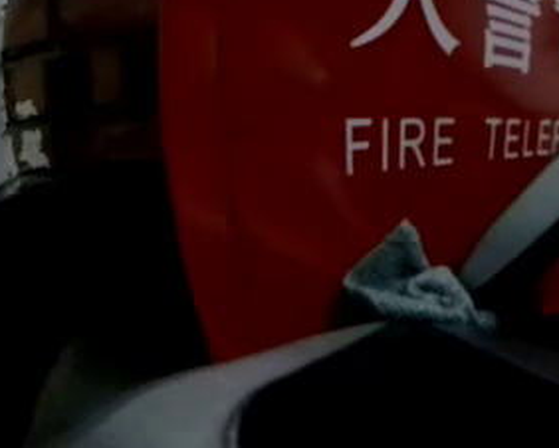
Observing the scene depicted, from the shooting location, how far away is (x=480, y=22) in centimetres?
7.5

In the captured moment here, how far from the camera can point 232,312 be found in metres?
0.103

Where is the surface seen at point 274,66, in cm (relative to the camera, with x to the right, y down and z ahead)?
(-0.3, -4.2, 7.7)

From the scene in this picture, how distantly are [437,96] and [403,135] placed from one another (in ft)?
0.063

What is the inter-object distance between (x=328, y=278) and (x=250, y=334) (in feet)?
0.112

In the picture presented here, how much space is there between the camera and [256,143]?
8.5 cm

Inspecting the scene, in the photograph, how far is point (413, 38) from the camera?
77mm

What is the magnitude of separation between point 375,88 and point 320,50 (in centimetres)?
2.1

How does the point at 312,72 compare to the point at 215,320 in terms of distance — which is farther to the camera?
the point at 215,320

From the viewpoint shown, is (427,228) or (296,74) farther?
(427,228)

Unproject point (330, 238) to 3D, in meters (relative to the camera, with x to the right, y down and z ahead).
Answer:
(0.016, 0.005, 0.099)

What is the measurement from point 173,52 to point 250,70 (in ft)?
0.068

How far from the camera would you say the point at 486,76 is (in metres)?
0.084

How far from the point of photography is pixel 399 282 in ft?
0.370

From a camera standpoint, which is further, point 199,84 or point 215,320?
point 215,320

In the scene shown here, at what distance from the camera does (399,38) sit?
7.7 centimetres

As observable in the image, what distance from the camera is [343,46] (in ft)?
0.251

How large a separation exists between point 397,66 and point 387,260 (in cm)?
7.2

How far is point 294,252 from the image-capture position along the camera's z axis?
3.88 inches

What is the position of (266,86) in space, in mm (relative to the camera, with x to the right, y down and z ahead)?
(-5, -37, 79)
